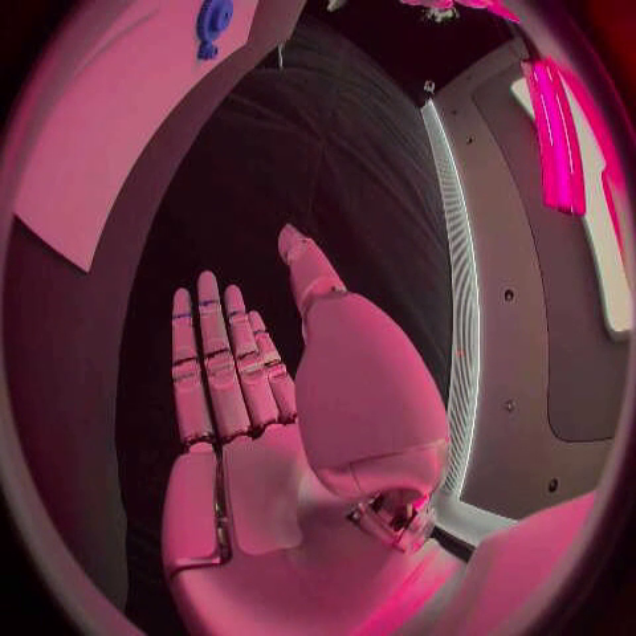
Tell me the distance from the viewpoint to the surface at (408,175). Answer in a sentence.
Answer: The depth is 1127 mm.
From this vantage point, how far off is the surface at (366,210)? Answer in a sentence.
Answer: The surface at (366,210) sits about 880 mm away.
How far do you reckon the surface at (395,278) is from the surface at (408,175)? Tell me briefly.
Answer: roughly 812 mm
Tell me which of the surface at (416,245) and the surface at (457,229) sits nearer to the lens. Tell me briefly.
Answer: Should be the surface at (416,245).
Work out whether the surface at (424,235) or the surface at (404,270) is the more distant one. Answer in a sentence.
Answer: It would be the surface at (424,235).
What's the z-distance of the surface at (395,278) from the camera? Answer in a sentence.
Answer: The camera is 940 mm from the surface at (395,278).
